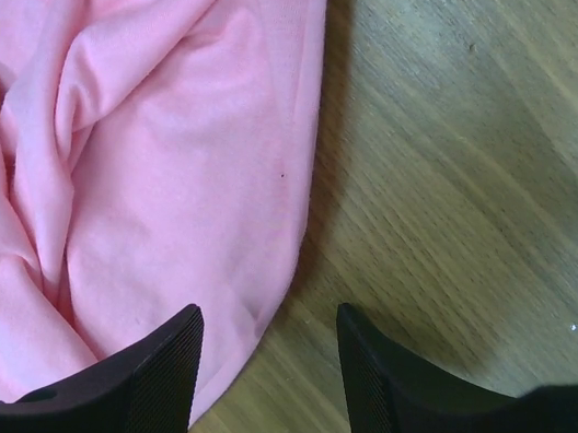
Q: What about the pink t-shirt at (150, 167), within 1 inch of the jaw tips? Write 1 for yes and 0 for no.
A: 0
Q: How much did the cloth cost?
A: Can't tell from the photo.
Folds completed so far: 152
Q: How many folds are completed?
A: So far, 152 folds have been completed.
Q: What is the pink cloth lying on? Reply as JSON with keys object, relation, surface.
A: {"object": "pink cloth", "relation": "on", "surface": "wood-grain surface"}
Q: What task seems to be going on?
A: The gripper seems to be about to handle or fold a piece of fabric.
